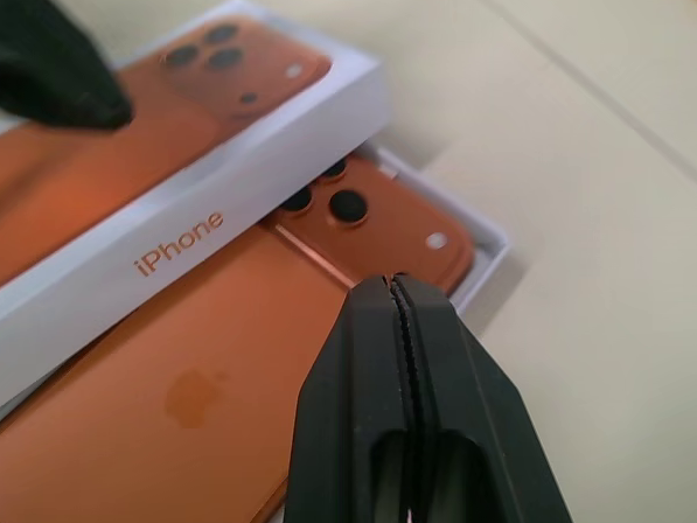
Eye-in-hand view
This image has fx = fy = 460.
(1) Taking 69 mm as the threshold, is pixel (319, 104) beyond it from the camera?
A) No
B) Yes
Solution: B
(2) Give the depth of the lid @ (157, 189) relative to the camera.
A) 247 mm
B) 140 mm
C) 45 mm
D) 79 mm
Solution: B
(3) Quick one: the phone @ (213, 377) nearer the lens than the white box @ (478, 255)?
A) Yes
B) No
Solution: A
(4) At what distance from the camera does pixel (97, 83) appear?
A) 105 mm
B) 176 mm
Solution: A
